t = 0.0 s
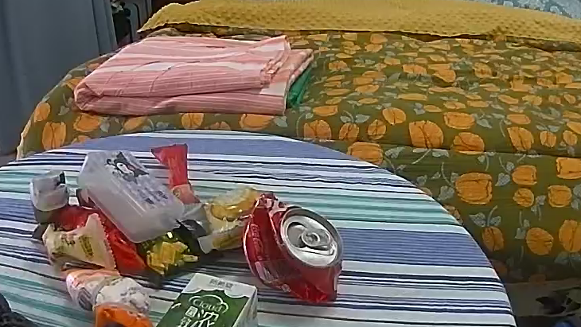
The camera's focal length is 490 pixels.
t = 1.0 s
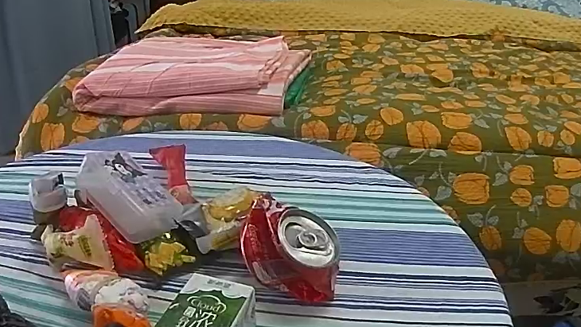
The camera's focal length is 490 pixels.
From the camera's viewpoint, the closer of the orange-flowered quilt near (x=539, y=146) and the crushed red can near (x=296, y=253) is the crushed red can.
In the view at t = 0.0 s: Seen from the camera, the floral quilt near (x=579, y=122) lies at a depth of 71.0 centimeters.
